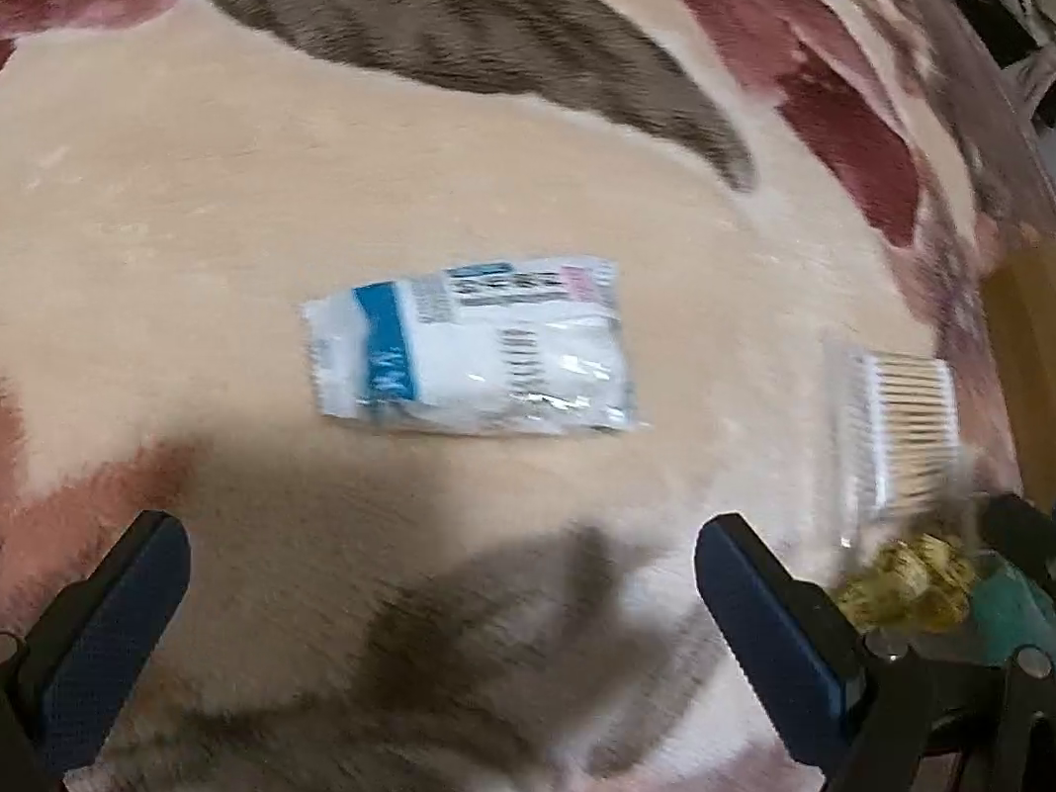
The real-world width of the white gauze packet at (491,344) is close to 5.0 cm.
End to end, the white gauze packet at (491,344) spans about 9.2 cm.
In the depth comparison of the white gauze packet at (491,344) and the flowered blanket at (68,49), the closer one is the white gauze packet.
